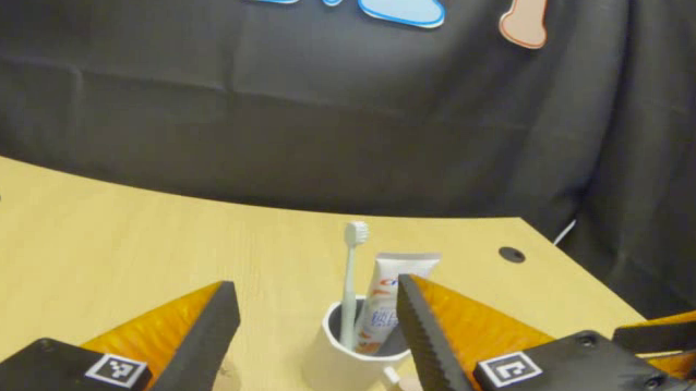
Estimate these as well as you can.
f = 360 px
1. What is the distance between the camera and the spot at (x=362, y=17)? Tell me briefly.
The camera is 61.6 cm from the spot at (x=362, y=17).
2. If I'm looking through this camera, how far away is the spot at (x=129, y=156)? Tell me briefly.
Roughly 64.7 cm from the viewpoint.
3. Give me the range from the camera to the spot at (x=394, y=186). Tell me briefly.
82.2 cm or so.
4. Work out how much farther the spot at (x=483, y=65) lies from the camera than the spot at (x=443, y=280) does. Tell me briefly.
16.6 cm more distance.
